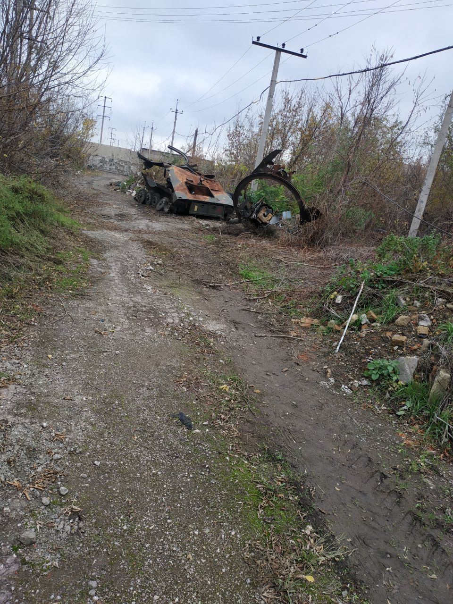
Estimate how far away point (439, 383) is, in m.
3.67
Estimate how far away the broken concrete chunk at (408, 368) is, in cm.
400.8
